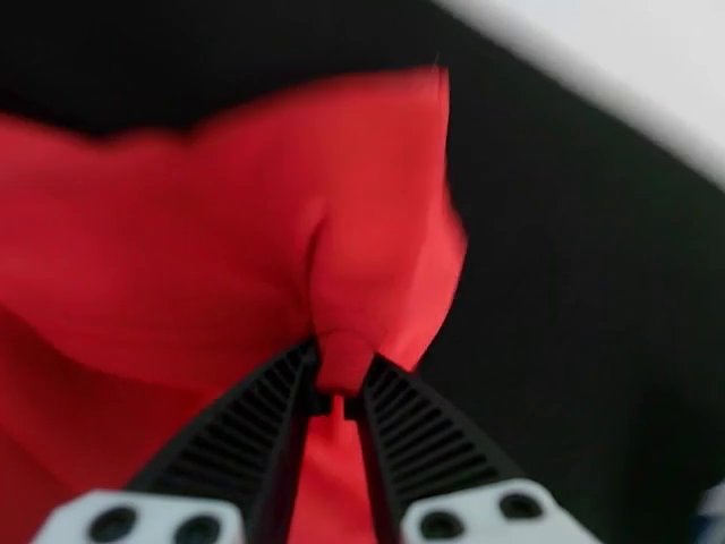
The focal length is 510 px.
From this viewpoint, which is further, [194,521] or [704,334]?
[704,334]

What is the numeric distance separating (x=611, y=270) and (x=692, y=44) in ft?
0.458

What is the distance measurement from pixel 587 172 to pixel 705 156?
67 mm

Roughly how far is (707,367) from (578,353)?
0.059 metres

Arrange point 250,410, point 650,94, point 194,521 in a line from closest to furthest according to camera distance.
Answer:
point 194,521 < point 250,410 < point 650,94

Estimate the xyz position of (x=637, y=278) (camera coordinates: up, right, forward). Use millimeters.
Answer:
(-2, 111, 220)

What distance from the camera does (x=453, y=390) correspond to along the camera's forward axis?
193mm

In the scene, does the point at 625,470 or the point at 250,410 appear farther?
the point at 625,470

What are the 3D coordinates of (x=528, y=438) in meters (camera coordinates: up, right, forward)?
(-0.062, 0.056, 0.192)

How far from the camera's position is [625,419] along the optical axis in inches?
7.90

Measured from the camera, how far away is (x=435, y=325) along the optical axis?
0.193 metres

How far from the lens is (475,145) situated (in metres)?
0.225

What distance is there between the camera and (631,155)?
0.787 ft

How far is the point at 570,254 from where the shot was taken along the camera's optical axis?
0.218m

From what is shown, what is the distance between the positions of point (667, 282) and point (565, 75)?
0.108 metres

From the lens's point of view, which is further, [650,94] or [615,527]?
[650,94]

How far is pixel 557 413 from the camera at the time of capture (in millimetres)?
196

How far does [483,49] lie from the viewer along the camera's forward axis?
242 millimetres

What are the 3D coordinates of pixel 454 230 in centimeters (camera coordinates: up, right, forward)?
(1.7, 3.1, 20.7)

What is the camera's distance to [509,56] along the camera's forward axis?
24.4cm

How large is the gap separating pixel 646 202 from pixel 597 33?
3.59 inches

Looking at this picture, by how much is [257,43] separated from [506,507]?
0.207m

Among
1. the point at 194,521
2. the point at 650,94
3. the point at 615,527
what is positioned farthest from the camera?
the point at 650,94
